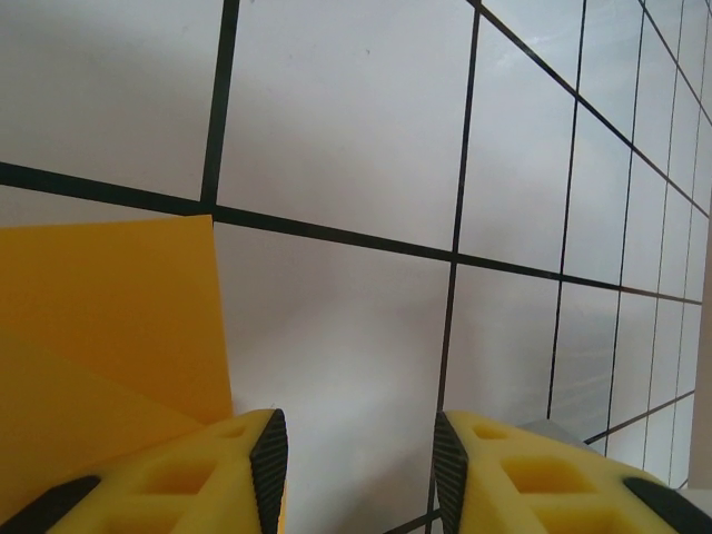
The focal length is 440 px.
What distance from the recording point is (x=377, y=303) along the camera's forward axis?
143mm

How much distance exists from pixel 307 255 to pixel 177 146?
0.143 ft

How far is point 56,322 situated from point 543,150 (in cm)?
21.2

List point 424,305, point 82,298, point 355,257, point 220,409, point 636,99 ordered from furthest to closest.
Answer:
point 636,99
point 424,305
point 355,257
point 220,409
point 82,298

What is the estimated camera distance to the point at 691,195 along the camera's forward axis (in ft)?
1.44

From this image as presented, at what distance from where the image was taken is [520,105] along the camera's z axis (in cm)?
19.8

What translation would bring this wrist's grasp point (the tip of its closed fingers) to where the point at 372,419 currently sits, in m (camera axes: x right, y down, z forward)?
(0.005, 0.015, 0.050)

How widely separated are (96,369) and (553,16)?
246 mm

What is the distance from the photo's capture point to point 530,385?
0.22m

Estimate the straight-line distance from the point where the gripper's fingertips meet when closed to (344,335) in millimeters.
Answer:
43

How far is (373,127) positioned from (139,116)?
0.228 ft

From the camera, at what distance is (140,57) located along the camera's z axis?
91mm

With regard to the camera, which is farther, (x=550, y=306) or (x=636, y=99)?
(x=636, y=99)

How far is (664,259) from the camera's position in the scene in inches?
15.05

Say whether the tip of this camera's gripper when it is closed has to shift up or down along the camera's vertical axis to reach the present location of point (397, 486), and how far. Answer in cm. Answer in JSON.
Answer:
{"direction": "down", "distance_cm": 4.2}

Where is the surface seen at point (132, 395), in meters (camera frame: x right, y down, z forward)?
(-0.045, 0.026, 0.090)

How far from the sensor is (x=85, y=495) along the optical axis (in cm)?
6.0

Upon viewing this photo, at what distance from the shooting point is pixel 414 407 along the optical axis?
158 millimetres

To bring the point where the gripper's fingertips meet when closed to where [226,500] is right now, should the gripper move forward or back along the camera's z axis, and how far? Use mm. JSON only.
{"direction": "back", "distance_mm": 35}

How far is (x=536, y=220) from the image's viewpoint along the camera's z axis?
215 millimetres

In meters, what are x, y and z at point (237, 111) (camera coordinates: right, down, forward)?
(-0.028, -0.038, 0.107)

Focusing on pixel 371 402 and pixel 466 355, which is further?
pixel 466 355

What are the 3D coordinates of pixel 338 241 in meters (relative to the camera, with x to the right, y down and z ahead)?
(-0.004, -0.008, 0.130)

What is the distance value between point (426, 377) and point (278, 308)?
71 mm

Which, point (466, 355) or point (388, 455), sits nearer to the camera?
point (388, 455)

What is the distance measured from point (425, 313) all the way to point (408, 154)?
0.185 ft

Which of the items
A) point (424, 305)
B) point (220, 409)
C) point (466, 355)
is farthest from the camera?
point (466, 355)
